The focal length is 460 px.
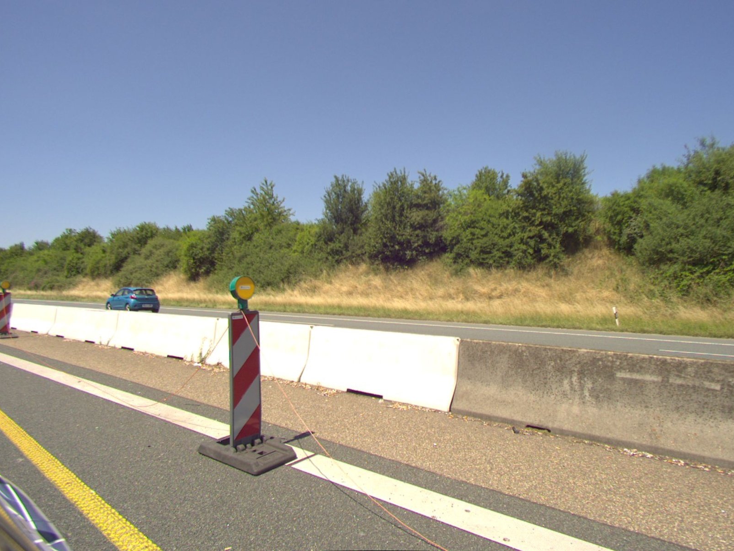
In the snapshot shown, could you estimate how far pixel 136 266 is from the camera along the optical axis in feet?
197

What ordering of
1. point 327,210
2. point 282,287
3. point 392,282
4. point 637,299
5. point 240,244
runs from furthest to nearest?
point 240,244
point 327,210
point 282,287
point 392,282
point 637,299

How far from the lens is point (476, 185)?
118 ft

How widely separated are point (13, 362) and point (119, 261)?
63783 mm

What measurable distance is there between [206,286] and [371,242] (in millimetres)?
18521

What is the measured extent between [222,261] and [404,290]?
891 inches

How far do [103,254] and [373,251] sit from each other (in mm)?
53302

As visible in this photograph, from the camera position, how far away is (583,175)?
29.5 meters

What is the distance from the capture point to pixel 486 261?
30513mm

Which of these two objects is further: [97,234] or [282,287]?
[97,234]

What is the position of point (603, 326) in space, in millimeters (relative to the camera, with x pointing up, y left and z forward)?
(-2111, -10126, 19246)

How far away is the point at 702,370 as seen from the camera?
8.22m

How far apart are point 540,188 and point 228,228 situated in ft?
112

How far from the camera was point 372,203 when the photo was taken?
42.8 meters

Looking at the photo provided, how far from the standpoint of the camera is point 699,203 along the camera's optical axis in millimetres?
22577

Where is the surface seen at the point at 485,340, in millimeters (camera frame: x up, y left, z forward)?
(-1925, -3643, 13995)

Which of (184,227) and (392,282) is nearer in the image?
(392,282)

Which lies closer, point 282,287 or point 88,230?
point 282,287

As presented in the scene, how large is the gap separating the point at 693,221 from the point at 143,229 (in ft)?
209

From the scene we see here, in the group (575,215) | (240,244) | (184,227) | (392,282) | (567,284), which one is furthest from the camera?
(184,227)

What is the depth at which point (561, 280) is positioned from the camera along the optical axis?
2643cm

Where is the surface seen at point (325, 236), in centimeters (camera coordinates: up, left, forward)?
(337, 369, 4093)

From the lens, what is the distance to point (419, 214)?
33989 mm
